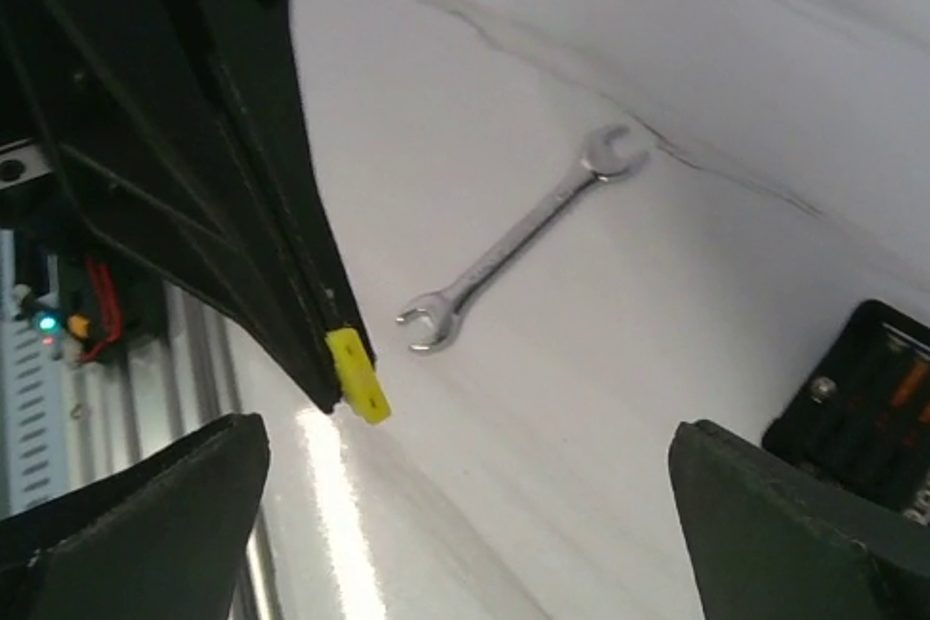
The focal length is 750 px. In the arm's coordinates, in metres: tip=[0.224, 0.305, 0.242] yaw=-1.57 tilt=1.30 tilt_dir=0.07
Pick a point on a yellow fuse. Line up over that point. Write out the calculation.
Yellow fuse: pixel (356, 374)
Going straight down, the gripper lands at: (586, 567)
Error right in the image ≈ -0.016 m
Error up in the image ≈ 0.009 m
Image right, in the arm's axes = (cos(yaw), sin(yaw)) = (cos(-1.57), sin(-1.57)) = (0.001, -1.000)
Image up, in the arm's axes = (-sin(yaw), cos(yaw)) = (1.000, 0.001)
Move = error right · image right + error up · image up = -0.016 · (0.001, -1.000) + 0.009 · (1.000, 0.001) = (0.009, 0.016) m
Goal = tip + move = (0.224, 0.305) + (0.009, 0.016) = (0.233, 0.321) m
Length of the move = √(0.009² + 0.016²) = 0.018 m
Lined up before the move (within 0.02 m)? 0.018 < 0.02, so yes
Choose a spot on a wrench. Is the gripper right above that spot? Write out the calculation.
Wrench: pixel (598, 165)
Going straight down, the gripper lands at: (586, 567)
Error right in the image ≈ 0.020 m
Error up in the image ≈ 0.215 m
Image right, in the arm's axes = (cos(yaw), sin(yaw)) = (cos(-1.57), sin(-1.57)) = (0.001, -1.000)
Image up, in the arm's axes = (-sin(yaw), cos(yaw)) = (1.000, 0.001)
Move = error right · image right + error up · image up = 0.020 · (0.001, -1.000) + 0.215 · (1.000, 0.001) = (0.215, -0.020) m
Goal = tip + move = (0.224, 0.305) + (0.215, -0.020) = (0.439, 0.285) m
Length of the move = √(0.215² + (-0.020)²) = 0.216 m
Lined up (within 0.02 m)? 0.216 ≥ 0.02, so no
